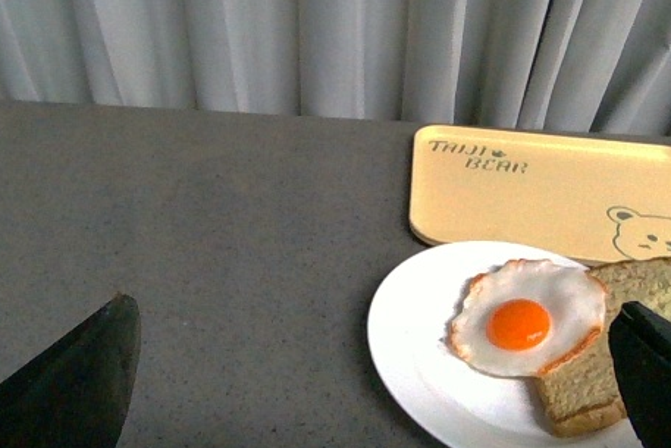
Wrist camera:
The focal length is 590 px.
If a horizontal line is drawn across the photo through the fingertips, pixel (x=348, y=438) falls below it.
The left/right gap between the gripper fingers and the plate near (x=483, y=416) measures 9.3 cm right.
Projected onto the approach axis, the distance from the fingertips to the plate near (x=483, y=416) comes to 16.5 cm.
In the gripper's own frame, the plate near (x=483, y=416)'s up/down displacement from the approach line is 22.9 cm down.
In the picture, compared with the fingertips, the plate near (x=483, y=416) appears lower.
